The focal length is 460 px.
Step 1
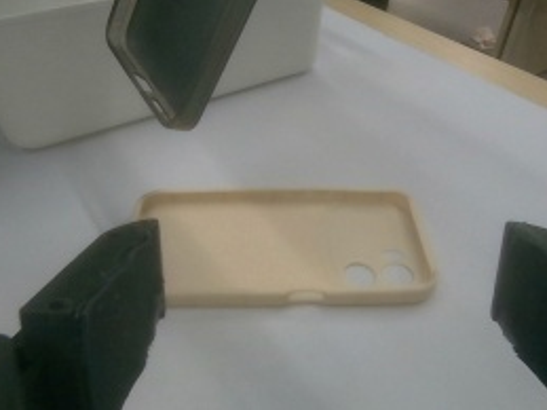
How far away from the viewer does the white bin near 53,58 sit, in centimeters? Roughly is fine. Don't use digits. Thirty centimetres
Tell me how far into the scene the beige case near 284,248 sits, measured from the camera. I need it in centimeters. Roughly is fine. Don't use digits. Twenty-six centimetres
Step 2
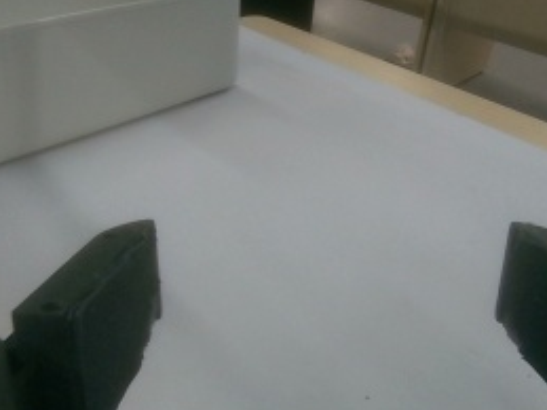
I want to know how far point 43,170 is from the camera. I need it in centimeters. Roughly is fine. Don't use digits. Thirty-four centimetres
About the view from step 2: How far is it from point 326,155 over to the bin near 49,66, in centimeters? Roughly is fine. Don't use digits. Twenty-one centimetres
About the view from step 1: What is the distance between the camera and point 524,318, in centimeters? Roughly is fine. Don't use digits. Eight centimetres
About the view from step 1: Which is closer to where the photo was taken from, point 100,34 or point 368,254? Point 368,254
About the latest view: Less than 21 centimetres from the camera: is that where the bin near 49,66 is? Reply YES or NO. NO
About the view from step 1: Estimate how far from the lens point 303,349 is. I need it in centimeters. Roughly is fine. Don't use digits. Twenty-one centimetres
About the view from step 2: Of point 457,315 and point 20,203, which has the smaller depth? Point 457,315
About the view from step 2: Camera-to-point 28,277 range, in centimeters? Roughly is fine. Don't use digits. Twenty-six centimetres
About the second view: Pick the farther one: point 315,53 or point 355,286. Point 315,53
